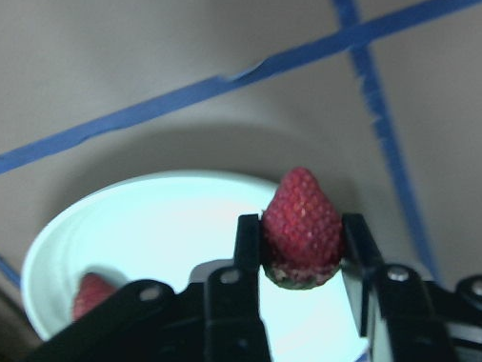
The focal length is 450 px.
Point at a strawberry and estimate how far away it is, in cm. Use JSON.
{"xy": [302, 231], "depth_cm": 13.9}
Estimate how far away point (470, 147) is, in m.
0.23
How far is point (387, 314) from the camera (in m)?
0.10
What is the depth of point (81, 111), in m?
0.21
